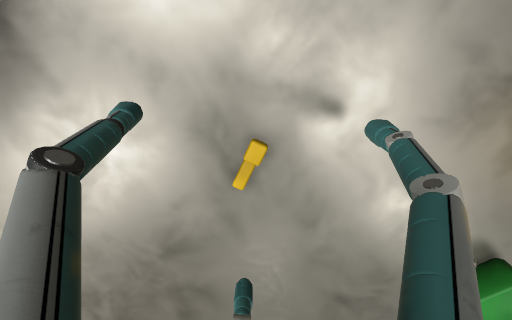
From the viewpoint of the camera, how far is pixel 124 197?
0.258 m

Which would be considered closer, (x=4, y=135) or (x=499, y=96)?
(x=499, y=96)

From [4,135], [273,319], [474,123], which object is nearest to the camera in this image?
[474,123]

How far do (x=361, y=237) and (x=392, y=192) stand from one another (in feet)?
0.205

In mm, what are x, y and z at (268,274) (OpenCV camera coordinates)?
(16, 143, 291)

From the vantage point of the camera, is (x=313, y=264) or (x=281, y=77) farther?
(x=313, y=264)

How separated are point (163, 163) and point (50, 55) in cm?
13.3

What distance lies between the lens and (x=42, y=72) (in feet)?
0.691

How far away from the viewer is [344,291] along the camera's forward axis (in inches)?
11.63

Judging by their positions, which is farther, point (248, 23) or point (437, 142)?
point (437, 142)

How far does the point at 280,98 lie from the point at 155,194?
0.551 feet

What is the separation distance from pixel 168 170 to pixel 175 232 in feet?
0.264

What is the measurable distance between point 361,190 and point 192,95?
191 millimetres

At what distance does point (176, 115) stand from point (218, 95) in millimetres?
45

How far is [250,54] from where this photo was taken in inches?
7.71

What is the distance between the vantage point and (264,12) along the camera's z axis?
18.4 cm

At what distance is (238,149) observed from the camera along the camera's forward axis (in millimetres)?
229

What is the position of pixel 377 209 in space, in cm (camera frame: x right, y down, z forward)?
(12.9, 5.3, 24.7)

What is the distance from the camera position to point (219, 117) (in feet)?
0.715

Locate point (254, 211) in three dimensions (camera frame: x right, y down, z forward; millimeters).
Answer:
(-2, 57, 256)

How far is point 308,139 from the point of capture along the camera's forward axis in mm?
221

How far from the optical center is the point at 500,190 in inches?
9.09

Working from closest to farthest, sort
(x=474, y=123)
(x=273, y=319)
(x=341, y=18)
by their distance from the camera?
1. (x=341, y=18)
2. (x=474, y=123)
3. (x=273, y=319)
